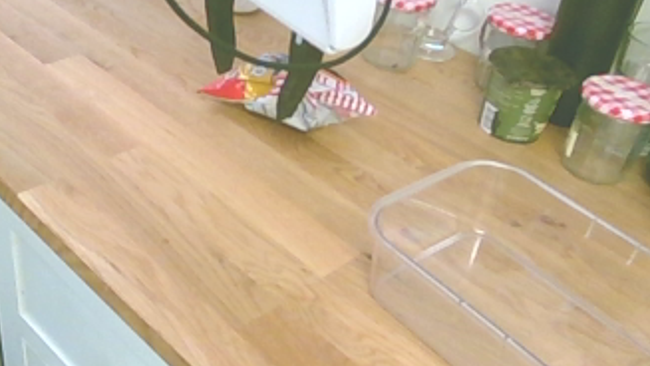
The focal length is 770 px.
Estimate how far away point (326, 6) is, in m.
0.551
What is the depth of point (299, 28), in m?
0.588
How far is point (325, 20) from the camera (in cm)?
56.1
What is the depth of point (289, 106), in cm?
65.5
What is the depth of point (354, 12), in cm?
55.4
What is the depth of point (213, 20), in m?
0.684
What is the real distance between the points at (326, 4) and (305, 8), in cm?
2.8
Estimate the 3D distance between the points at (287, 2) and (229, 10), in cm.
10.0
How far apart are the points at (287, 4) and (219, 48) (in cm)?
12.1
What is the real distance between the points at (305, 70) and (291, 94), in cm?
2.5
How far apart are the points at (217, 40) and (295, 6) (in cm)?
12.6
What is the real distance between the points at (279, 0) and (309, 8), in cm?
3.3
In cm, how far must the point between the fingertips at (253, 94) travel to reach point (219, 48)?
5.1
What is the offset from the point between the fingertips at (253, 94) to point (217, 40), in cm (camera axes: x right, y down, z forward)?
-3.2, -4.7, -0.7
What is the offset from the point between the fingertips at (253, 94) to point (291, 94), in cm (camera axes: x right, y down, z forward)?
3.0, 0.7, -5.6
